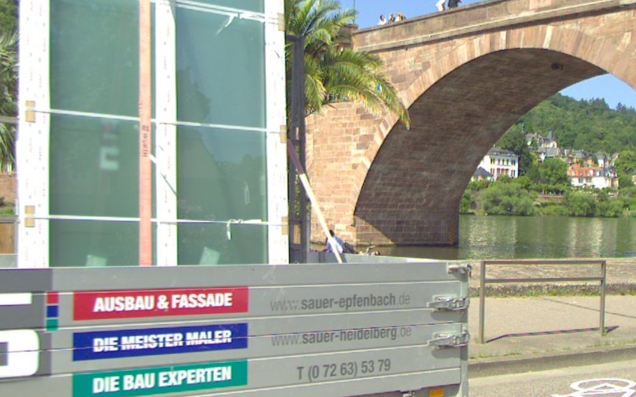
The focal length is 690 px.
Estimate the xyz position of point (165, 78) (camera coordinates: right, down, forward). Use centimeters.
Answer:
(-87, -65, 393)

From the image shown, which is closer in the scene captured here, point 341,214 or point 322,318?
point 322,318

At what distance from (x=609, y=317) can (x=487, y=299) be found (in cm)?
656

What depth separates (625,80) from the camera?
25.1 meters

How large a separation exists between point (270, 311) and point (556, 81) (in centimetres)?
3751

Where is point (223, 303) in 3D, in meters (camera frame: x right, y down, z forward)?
(-0.41, 0.43, 2.94)

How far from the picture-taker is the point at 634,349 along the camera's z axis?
8032mm

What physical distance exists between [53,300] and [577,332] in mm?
7091

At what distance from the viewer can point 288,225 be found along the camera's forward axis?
4.23 metres

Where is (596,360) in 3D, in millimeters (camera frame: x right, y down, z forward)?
(2919, 1649, 7253)

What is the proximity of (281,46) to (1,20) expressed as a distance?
1589 millimetres

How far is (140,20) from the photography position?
385cm

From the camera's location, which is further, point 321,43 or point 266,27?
point 321,43

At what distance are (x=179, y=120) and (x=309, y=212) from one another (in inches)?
43.8

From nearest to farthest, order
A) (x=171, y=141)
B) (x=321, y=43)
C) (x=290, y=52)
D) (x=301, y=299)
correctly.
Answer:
(x=301, y=299) < (x=171, y=141) < (x=290, y=52) < (x=321, y=43)

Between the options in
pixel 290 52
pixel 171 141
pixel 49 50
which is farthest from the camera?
pixel 290 52

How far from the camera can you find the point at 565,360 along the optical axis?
7.28 meters

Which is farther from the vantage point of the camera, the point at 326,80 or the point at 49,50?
the point at 326,80

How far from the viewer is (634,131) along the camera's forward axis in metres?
16.8

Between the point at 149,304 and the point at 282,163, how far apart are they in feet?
5.38

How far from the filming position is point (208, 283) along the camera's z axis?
2933mm

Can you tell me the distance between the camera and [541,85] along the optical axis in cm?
3800

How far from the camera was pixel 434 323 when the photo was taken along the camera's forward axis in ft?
11.4
